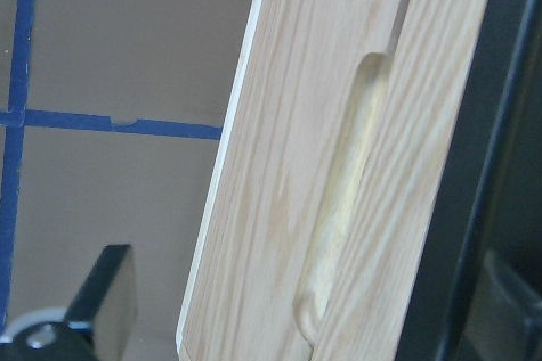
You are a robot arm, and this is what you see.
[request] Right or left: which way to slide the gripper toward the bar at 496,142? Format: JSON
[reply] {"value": "right"}
